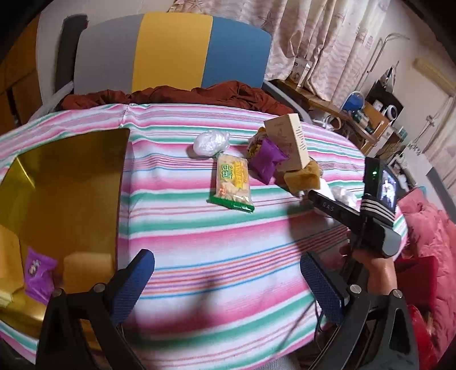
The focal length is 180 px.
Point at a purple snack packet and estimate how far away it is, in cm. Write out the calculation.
Pixel: (263, 162)
Endpoints: (257, 173), (277, 146)
Apparent span = √((277 − 257)² + (173 − 146)²) = 34 px
Real span ≈ 5.7 cm
Distance = focal length × real span ÷ apparent span = 180 × 5.7 ÷ 34 = 30.2 cm
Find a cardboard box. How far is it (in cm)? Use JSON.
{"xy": [284, 130], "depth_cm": 26.0}
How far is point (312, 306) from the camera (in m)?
0.177
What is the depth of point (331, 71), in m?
0.959
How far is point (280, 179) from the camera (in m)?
0.314
